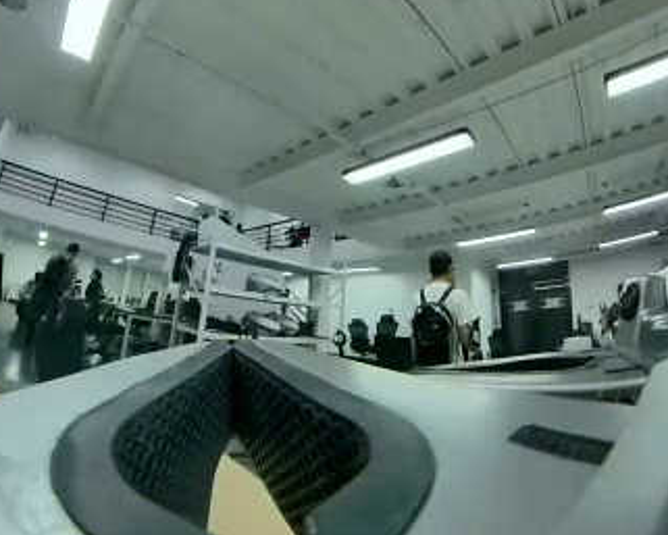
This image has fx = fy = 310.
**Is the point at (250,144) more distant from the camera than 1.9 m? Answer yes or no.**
Yes.

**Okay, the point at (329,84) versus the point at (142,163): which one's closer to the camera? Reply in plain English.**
Between the point at (329,84) and the point at (142,163), the one that comes first in depth is the point at (329,84).

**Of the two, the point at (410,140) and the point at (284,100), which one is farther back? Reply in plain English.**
Out of the point at (410,140) and the point at (284,100), the one further from the camera is the point at (410,140).

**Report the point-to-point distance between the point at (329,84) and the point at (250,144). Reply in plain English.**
The point at (329,84) and the point at (250,144) sit about 1.11 m from each other.

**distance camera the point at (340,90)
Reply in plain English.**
The point at (340,90) has a depth from the camera of 2.10 m.

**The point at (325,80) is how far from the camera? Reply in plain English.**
In this image, the depth of the point at (325,80) is roughly 1.98 m.

